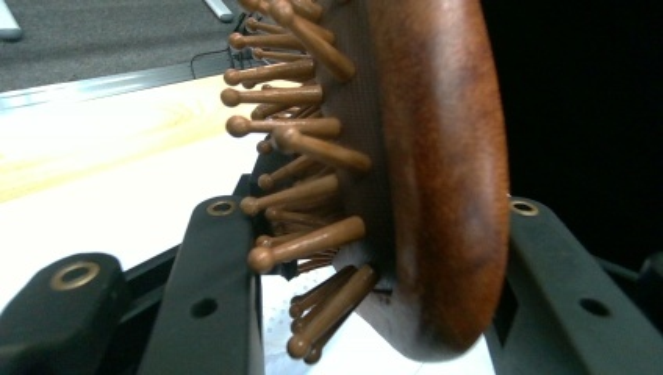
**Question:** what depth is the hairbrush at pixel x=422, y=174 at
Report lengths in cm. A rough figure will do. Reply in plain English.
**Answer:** The hairbrush at pixel x=422, y=174 sits 5 cm from the camera.

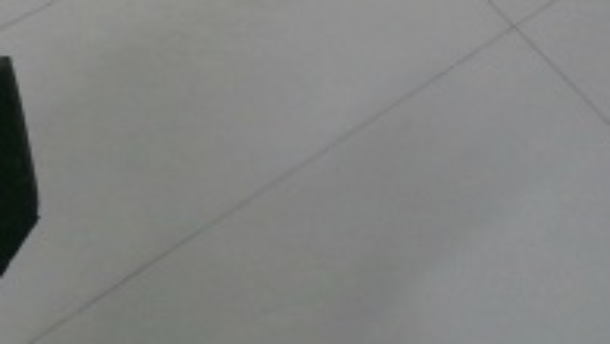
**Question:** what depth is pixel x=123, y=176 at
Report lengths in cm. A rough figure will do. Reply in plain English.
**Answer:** Pixel x=123, y=176 sits 19 cm from the camera.

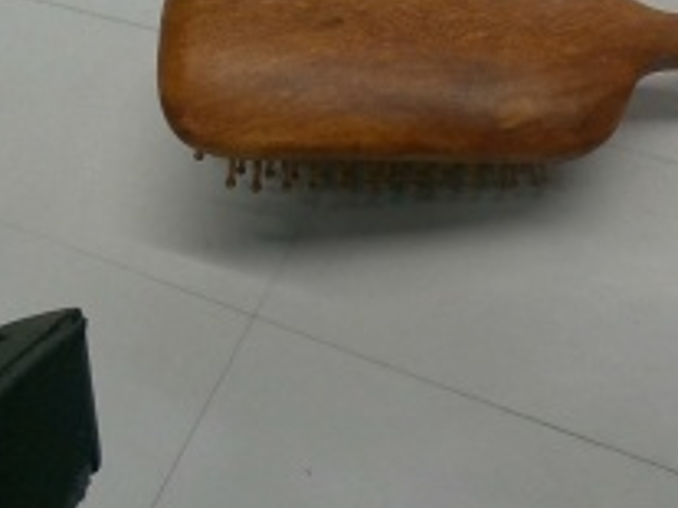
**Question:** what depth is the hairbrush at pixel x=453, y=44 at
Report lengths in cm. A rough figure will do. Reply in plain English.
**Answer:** The hairbrush at pixel x=453, y=44 sits 19 cm from the camera.

